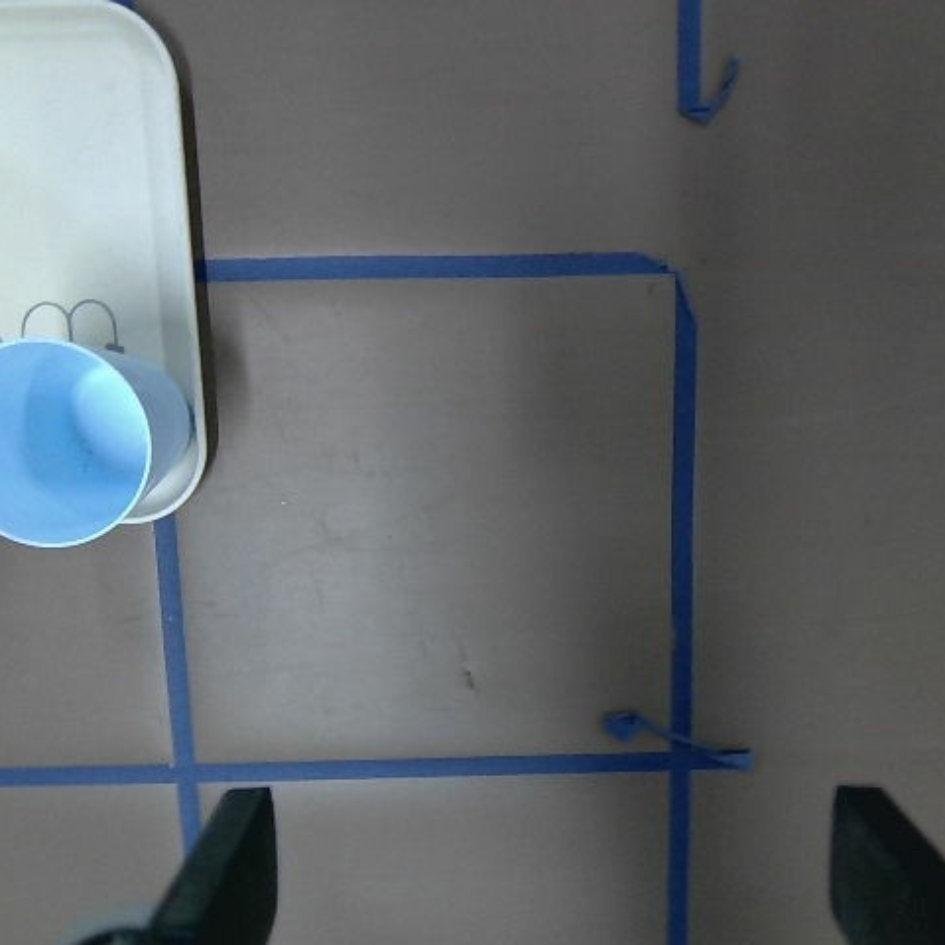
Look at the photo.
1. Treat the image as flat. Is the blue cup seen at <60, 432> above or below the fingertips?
above
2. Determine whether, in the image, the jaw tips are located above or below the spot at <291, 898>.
above
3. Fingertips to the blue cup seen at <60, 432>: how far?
321 millimeters
